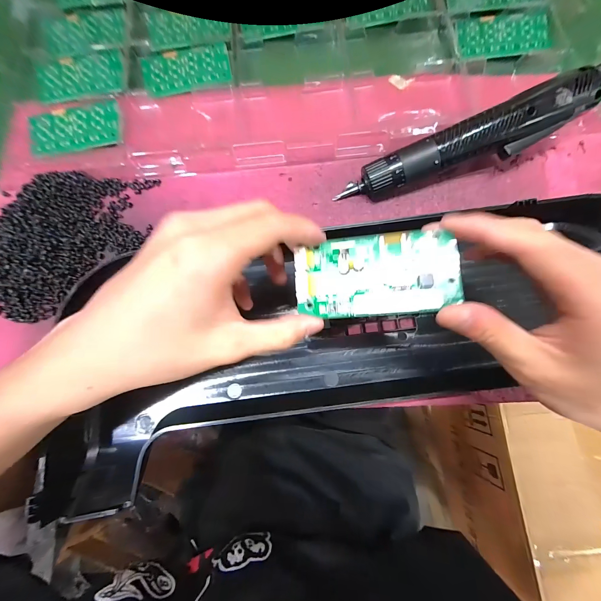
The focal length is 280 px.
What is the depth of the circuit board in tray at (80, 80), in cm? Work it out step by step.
Endpoints: (36, 82), (124, 69)
Real size ≈ 9.5 cm
Size in pixels = √((124 − 36)² + (82 − 69)²) = 89 px
Distance from the camera = focal length × real size ÷ size in pixels = 280 × 9.5 ÷ 89 = 29.9 cm
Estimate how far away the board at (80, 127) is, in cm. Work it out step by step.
Endpoints: (29, 138), (120, 121)
Real size ≈ 9.4 cm
Size in pixels = √((120 − 29)² + (138 − 121)²) = 93 px
Distance from the camera = focal length × real size ÷ size in pixels = 280 × 9.4 ÷ 93 = 28.3 cm
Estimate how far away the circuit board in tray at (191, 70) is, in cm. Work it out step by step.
Endpoints: (142, 79), (230, 64)
Real size ≈ 9.6 cm
Size in pixels = √((230 − 142)² + (79 − 64)²) = 89 px
Distance from the camera = focal length × real size ÷ size in pixels = 280 × 9.6 ÷ 89 = 30.2 cm
